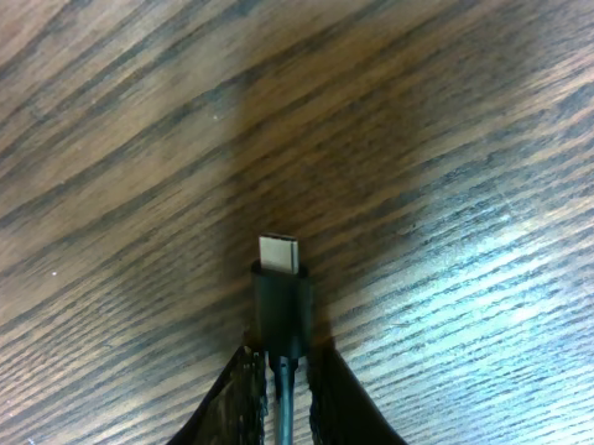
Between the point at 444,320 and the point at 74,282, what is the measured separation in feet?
0.279

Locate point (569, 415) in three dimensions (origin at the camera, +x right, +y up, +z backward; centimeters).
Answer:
(6.8, -4.8, -9.9)

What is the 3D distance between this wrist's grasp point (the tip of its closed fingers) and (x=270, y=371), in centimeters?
0.7

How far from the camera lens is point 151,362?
0.101m

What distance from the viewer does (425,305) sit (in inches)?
3.49

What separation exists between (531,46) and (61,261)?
0.103 metres

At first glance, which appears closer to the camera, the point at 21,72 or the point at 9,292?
the point at 21,72

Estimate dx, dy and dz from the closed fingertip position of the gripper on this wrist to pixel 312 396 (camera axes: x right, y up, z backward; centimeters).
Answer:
(0.4, -0.9, -0.5)

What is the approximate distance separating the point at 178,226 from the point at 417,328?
5.8cm

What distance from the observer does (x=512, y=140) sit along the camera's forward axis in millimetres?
73

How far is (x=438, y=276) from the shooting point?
0.085 metres

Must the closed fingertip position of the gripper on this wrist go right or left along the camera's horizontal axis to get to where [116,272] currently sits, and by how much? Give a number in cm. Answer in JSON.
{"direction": "left", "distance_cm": 4.0}

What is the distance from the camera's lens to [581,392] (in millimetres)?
96

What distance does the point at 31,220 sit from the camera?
0.283ft

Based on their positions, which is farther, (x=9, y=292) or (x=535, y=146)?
(x=9, y=292)

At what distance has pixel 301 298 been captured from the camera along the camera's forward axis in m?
0.085

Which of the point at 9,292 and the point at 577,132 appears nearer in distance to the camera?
the point at 577,132

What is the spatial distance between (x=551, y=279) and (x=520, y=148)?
31mm

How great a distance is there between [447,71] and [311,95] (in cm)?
2.4

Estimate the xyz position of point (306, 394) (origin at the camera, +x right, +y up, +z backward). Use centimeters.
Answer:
(0.2, -4.4, -10.1)

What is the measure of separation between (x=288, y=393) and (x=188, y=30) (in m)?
0.081

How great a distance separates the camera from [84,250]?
8.9 cm

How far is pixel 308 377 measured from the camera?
0.099 m

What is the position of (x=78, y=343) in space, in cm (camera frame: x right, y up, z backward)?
(-5.5, -3.0, -10.0)
